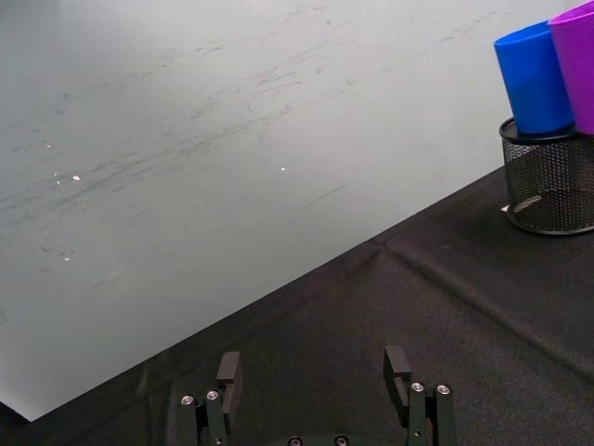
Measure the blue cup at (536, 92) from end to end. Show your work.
Physical size ≈ 9.1 cm
Edge pixels: (519, 30), (548, 132)
Size in pixels = sqrt((548 - 519)^2 + (132 - 30)^2) = 106 px
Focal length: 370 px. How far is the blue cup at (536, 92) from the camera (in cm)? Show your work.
Depth = focal length * physical size / size in pixels = 370 * 9.1 / 106 = 31.8 cm
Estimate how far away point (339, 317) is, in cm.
35.1
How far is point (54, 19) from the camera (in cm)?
51.6
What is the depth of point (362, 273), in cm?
39.4
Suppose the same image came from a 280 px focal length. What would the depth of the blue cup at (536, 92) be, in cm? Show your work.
Depth = focal length * physical size / size in pixels = 280 * 9.1 / 106 = 24.0 cm
